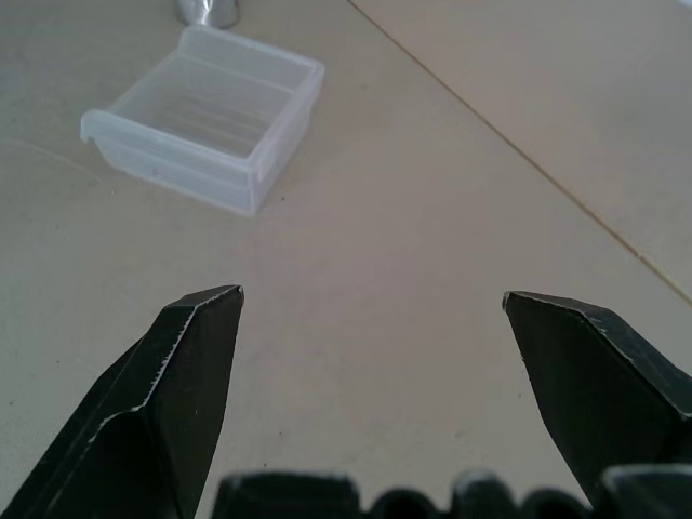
1. What is the distance between the camera and the box located at <211, 116>? Give it in m. A rough figure will do. Reply in plain English.
The range from the camera to the box located at <211, 116> is 0.29 m.
2. Farther one, the spot at <171, 364> or the spot at <183, 193>? Reply in plain English.
From the camera's viewpoint, the farther of the spot at <171, 364> and the spot at <183, 193> is the spot at <183, 193>.
3. Quick one: depth of the spot at <551, 415>? Give it in m. A rough figure will do. Reply in plain English.
The distance from the camera to the spot at <551, 415> comes out to 0.08 m.
4. is the camera less than 0.5 m away from the spot at <643, 238>
Return a boolean.
True
5. Please estimate how far the box located at <211, 116> lies from the spot at <292, 414>. Give it in m. A rough figure will do. Reply in plain English.
The straight-line distance between the box located at <211, 116> and the spot at <292, 414> is 0.20 m.
6. Checking: how far is the spot at <208, 40> from my camera right now? Give it in m. A rough figure will do. Reply in plain English.
Along the camera's viewing axis, the spot at <208, 40> is 0.27 m out.
7. whats closer to the camera the spot at <544, 170> or the spot at <292, 414>
Reply in plain English.
Between the spot at <292, 414> and the spot at <544, 170>, the nearer to the camera turns out to be the spot at <292, 414>.
